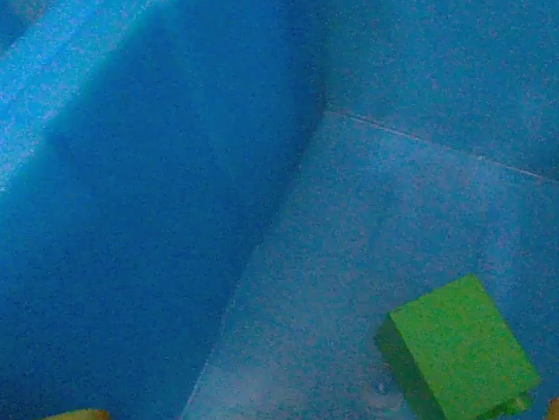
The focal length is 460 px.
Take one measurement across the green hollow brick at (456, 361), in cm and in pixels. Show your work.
True size ≈ 4.1 cm
Edges: (403, 390), (510, 332)
Apparent size = √((510 - 403)² + (390 - 332)²) = 122 px
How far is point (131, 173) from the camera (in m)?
0.102
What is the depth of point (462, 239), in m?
0.194
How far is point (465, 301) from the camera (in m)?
0.149
